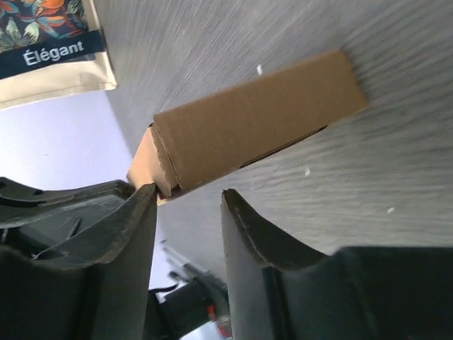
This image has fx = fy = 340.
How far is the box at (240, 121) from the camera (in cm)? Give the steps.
Actual size ≈ 2.6 cm
Opposite edges: (226, 89), (258, 160)
Apparent size = √((258 − 226)² + (160 − 89)²) = 78 px
Depth = focal length × actual size / apparent size = 340 × 2.6 / 78 = 11.3 cm
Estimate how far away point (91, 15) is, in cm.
51.2
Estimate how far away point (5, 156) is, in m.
0.716
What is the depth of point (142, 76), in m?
0.409
